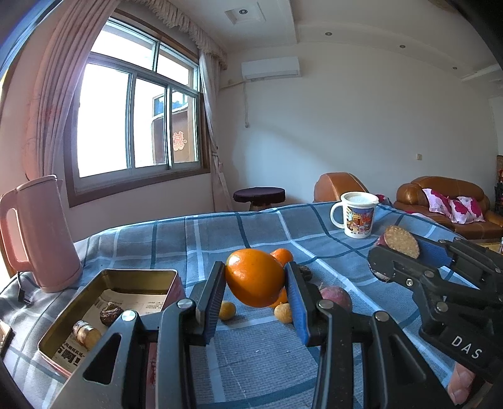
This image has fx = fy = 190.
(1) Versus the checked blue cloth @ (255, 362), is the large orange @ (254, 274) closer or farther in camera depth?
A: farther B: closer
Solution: B
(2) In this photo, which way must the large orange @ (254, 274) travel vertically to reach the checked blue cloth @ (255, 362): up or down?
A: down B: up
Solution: A
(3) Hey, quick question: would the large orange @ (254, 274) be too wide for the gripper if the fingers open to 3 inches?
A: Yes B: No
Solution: B
